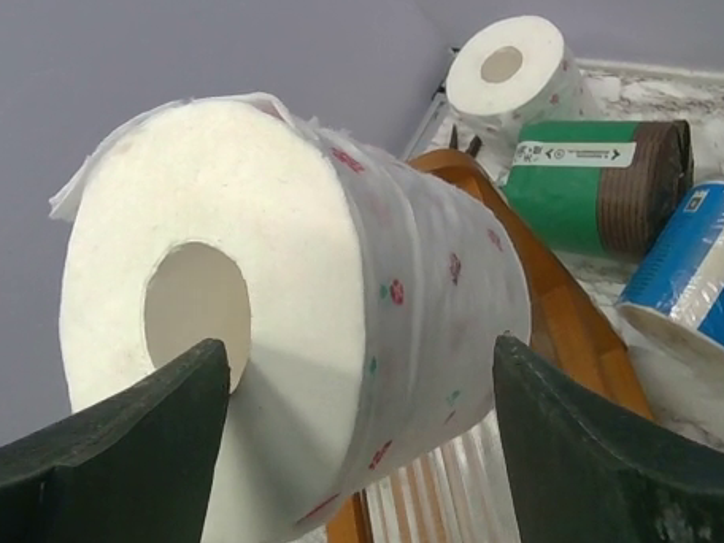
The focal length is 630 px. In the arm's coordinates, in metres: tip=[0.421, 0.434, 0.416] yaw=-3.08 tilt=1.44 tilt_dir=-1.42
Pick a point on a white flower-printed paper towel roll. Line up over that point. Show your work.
White flower-printed paper towel roll: pixel (515, 77)
Going straight down, the gripper lands at: (358, 352)
Error right in the image ≈ -0.023 m (measured in the arm's xy plane; from this camera angle, the point appears right of the landing spot)
Error up in the image ≈ 0.355 m
Image right, in the arm's axes = (cos(yaw), sin(yaw)) = (cos(-3.08), sin(-3.08)) = (-0.998, -0.062)
Image up, in the arm's axes = (-sin(yaw), cos(yaw)) = (0.062, -0.998)
Move = error right × image right + error up × image up = -0.023 × (-0.998, -0.062) + 0.355 × (0.062, -0.998) = (0.045, -0.353) m
Goal = tip + move = (0.421, 0.434) + (0.045, -0.353) = (0.466, 0.081) m
Distance to move = √(0.045² + (-0.353)²) = 0.356 m
Lined up already (within 0.02 m)? 0.356 ≥ 0.02, so no
